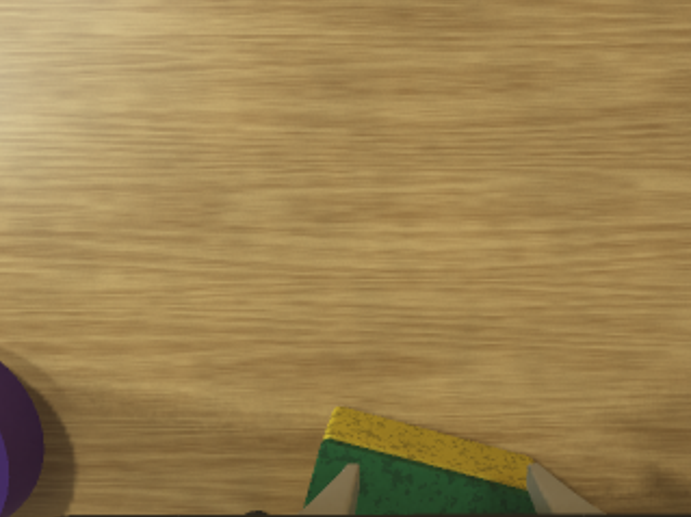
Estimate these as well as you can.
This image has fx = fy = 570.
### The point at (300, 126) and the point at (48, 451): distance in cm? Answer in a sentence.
I'd say 19.8 cm.

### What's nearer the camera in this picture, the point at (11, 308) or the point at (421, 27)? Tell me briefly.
The point at (421, 27), I think.

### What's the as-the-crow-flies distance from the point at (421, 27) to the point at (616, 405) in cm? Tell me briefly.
Roughly 19.1 cm.

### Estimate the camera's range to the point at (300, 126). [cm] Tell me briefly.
Roughly 25.1 cm.

